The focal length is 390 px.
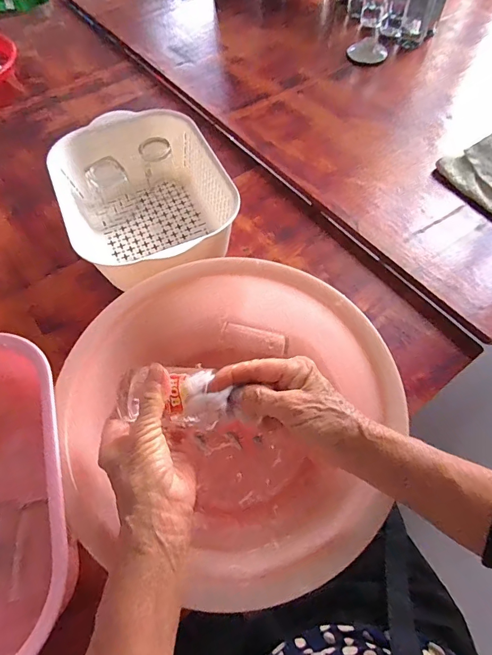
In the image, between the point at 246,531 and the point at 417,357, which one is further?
the point at 417,357

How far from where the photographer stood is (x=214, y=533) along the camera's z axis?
402 millimetres

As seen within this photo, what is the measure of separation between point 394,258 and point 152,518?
0.462 metres

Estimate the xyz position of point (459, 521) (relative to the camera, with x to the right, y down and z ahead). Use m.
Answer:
(0.159, 0.144, 0.293)

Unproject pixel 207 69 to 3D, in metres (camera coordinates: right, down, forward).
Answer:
(-0.081, -0.543, 0.829)

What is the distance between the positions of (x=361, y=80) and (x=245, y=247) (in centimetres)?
52.2

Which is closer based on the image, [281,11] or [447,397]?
[281,11]

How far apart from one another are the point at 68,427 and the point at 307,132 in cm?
61.1

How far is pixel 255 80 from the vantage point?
0.785m

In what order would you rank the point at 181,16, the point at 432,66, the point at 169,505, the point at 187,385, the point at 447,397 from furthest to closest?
the point at 447,397 → the point at 181,16 → the point at 432,66 → the point at 187,385 → the point at 169,505

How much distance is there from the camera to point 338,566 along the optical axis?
306 mm

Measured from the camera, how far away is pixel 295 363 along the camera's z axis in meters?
0.324

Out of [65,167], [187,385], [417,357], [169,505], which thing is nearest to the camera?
[169,505]

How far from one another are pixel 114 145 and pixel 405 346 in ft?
1.720

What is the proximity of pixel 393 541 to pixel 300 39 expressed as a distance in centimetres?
106.1

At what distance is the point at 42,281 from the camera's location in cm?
58.7

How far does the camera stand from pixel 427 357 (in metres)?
0.500

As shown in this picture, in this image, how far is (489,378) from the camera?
4.463ft

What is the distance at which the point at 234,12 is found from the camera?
3.330ft

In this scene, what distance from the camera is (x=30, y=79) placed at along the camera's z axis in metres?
0.860

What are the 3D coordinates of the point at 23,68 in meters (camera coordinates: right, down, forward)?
(-0.493, -0.574, 0.872)

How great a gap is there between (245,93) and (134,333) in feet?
1.876

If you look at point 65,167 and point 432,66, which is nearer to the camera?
point 65,167
